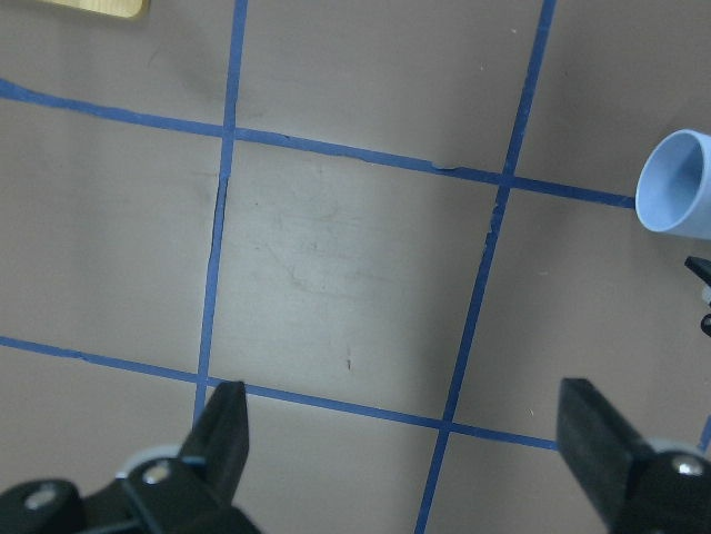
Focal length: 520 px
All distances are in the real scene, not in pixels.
Measured point to point, the spot at pixel [473, 19] and the spot at pixel [136, 288] are 37.4 centimeters apart.
Measured point to point, the spot at pixel [586, 81] and the spot at pixel [180, 172] are 34.5 centimeters apart.
Measured point to point, the spot at pixel [66, 287] and the spot at pixel [561, 268] are 45.3 centimeters apart.
The spot at pixel [473, 19] appears at a camera distance of 40.7 centimeters.
Judging by eye, the spot at pixel [66, 287] is 48.5 centimeters from the camera.
